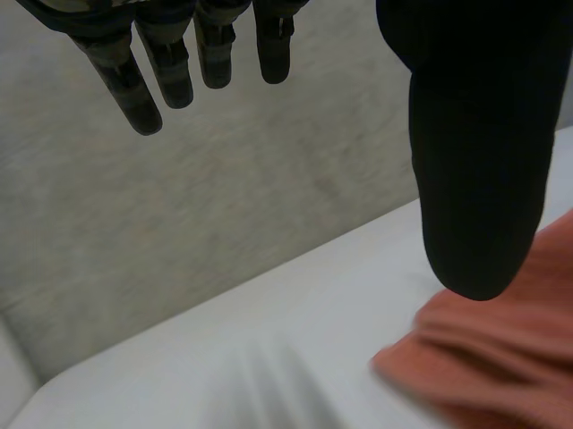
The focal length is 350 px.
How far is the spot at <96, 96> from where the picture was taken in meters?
0.578 meters
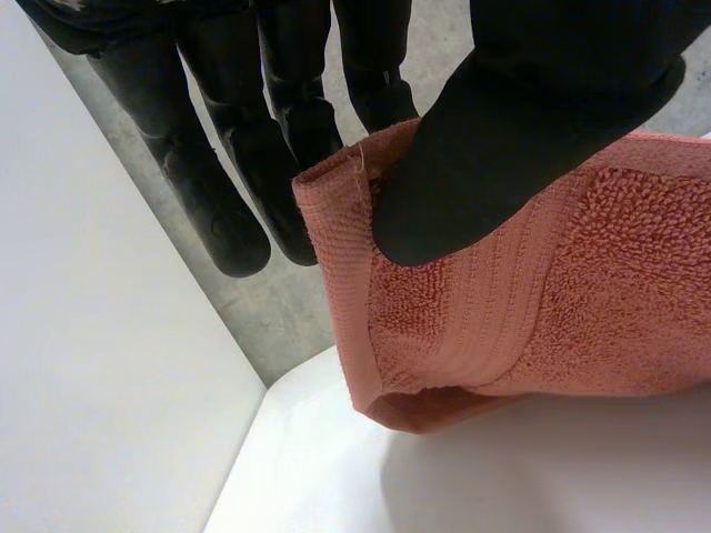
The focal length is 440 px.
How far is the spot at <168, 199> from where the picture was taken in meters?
0.641 meters
